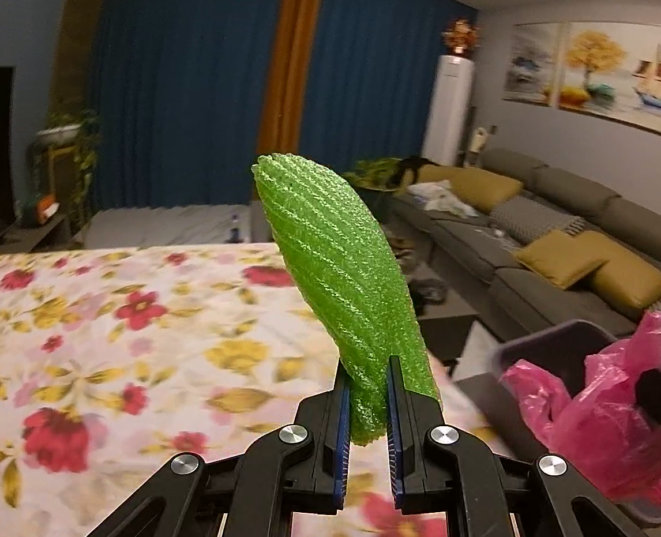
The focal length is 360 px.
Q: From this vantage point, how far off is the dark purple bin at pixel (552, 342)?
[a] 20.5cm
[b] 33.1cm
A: [b]
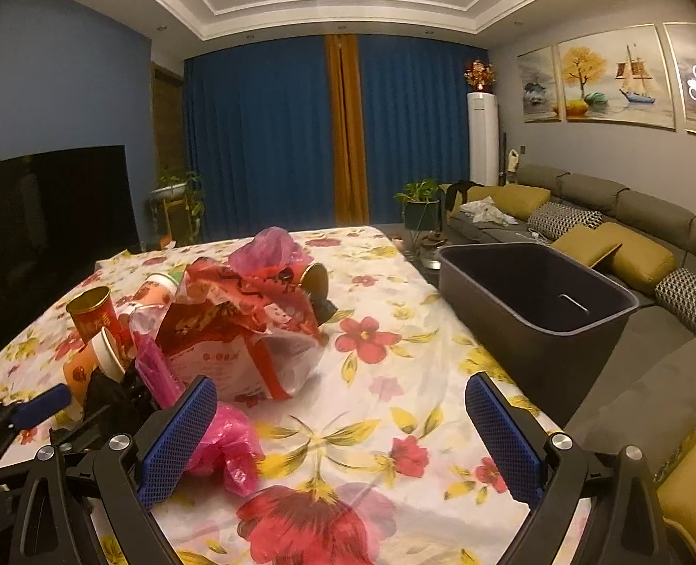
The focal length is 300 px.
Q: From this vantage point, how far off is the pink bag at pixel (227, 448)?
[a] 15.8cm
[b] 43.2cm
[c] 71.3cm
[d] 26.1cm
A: [a]
